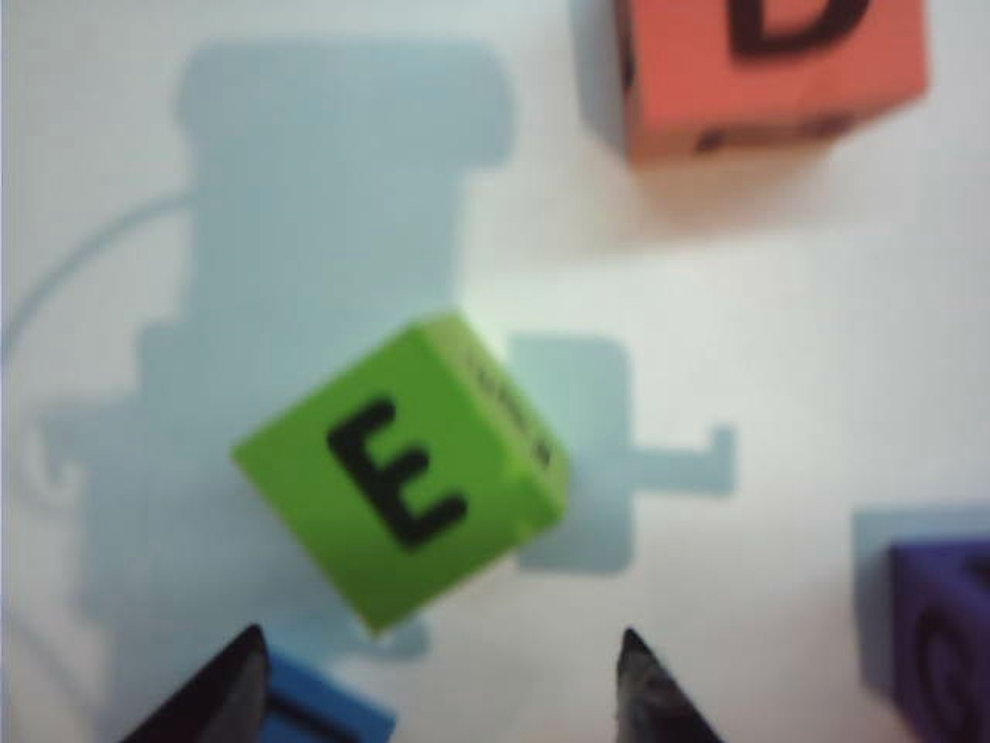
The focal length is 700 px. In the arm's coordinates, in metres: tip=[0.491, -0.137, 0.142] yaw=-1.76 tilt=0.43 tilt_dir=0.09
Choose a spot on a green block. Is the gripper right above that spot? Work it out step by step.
Green block: at (418, 468)
Going straight down, the gripper lands at: (490, 544)
Error right in the image: about -0.015 m
Error up in the image: about 0.014 m
Image right, in the arm's axes = (cos(yaw), sin(yaw)) = (cos(-1.76), sin(-1.76)) = (-0.188, -0.982)
Image up, in the arm's axes = (-sin(yaw), cos(yaw)) = (0.982, -0.188)
Move = error right * image right + error up * image up = -0.015 * (-0.188, -0.982) + 0.014 * (0.982, -0.188) = (0.017, 0.012) m
Goal = tip + move = (0.491, -0.137) + (0.017, 0.012) = (0.508, -0.125) m
Distance to move = sqrt(0.017^2 + 0.012^2) = 0.021 m
Lined up (within 0.02 m)? 0.021 >= 0.02, so no
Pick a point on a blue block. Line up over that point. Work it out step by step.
Blue block: at (311, 711)
Going straight down, the gripper lands at: (490, 544)
Error right in the image: about -0.052 m
Error up in the image: about -0.061 m
Image right, in the arm's axes = (cos(yaw), sin(yaw)) = (cos(-1.76), sin(-1.76)) = (-0.188, -0.982)
Image up, in the arm's axes = (-sin(yaw), cos(yaw)) = (0.982, -0.188)
Move = error right * image right + error up * image up = -0.052 * (-0.188, -0.982) + (-0.061) * (0.982, -0.188) = (-0.050, 0.063) m
Goal = tip + move = (0.491, -0.137) + (-0.050, 0.063) = (0.441, -0.074) m
Distance to move = sqrt((-0.050)^2 + 0.063^2) = 0.080 m
Lined up before the move (within 0.02 m)? 0.080 >= 0.02, so no
